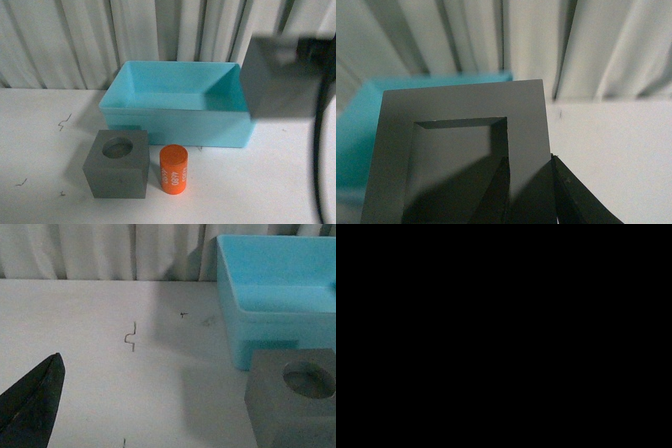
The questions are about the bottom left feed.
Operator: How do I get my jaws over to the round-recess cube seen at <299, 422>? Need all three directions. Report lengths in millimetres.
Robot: Right by 112 mm, down by 182 mm, forward by 119 mm.
